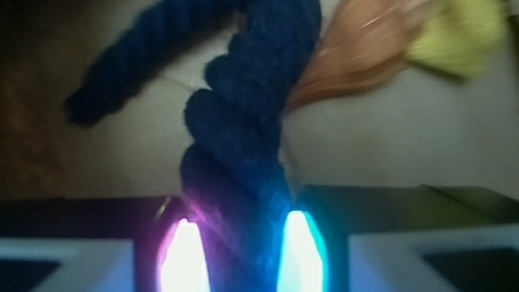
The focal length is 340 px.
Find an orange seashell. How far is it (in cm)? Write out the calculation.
Position in the image: (381, 17)
Endpoints: (329, 26), (404, 67)
Size in the image = sqrt((404 - 329)^2 + (67 - 26)^2) = 85 px
Real size: about 2.8 cm
Distance = focal length * real size / size in the image = 340 * 2.8 / 85 = 11.2 cm
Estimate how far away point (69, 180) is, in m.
0.145
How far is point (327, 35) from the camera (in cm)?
11.6
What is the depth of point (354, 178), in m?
0.133
